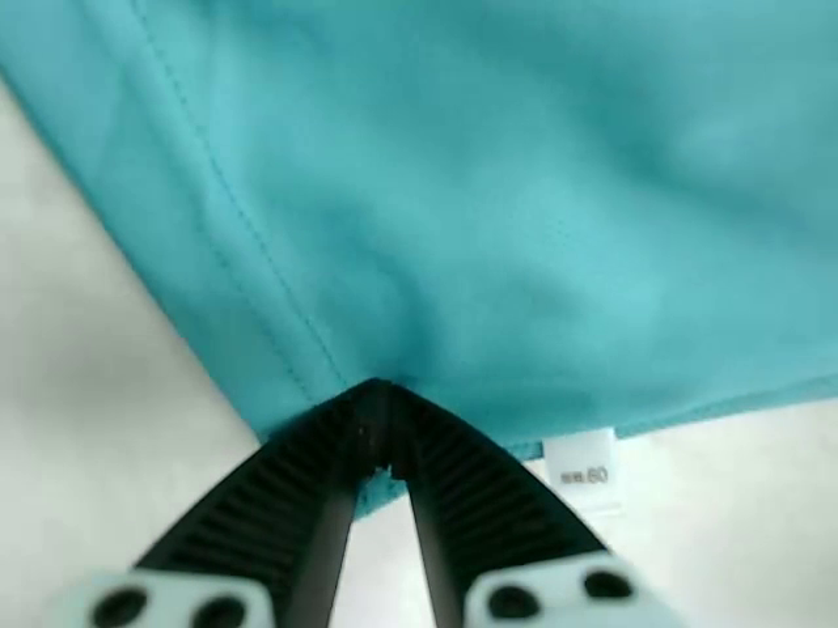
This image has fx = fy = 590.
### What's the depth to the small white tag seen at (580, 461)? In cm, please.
12 cm.

